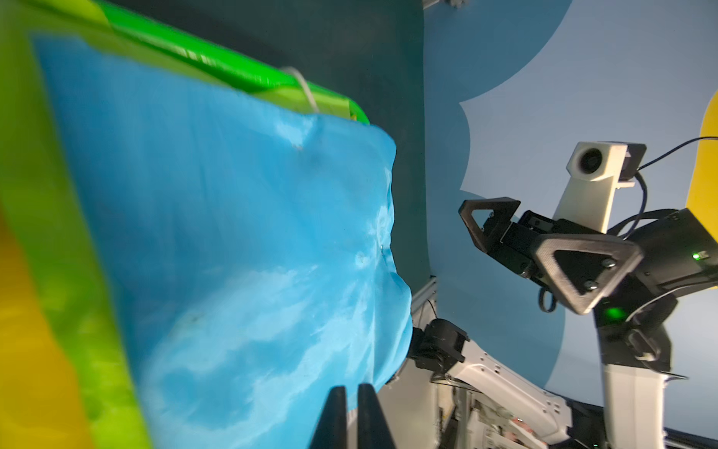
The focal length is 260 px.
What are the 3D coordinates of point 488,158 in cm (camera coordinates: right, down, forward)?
(34.3, -16.3, 69.3)

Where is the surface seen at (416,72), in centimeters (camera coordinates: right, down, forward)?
(13.8, -34.2, 63.5)

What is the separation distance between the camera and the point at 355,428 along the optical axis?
0.335 meters

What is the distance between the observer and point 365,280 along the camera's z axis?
0.702 ft

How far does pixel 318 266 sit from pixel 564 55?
2.441 ft

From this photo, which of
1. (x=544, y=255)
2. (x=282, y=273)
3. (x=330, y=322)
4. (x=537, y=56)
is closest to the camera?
(x=282, y=273)

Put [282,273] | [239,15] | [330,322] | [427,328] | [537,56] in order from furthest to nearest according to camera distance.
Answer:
[537,56] → [427,328] → [239,15] → [330,322] → [282,273]

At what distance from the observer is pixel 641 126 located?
54.3cm

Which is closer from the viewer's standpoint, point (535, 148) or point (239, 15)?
point (239, 15)

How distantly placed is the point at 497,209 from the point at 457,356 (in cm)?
27.9

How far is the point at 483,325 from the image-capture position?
774 millimetres

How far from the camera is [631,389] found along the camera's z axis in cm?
31.7

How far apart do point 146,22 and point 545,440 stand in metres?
0.668

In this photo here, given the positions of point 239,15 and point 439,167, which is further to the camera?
point 439,167

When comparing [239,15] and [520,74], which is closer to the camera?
[239,15]

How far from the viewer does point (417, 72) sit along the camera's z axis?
2.115 ft

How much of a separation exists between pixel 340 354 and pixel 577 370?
808mm

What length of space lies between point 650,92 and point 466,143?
34.4cm

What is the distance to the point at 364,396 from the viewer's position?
0.265 ft

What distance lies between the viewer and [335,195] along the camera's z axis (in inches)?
7.18

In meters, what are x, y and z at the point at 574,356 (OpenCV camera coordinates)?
(0.565, 0.324, 0.673)

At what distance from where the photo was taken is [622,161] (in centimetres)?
23.6

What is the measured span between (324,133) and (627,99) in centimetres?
71.3
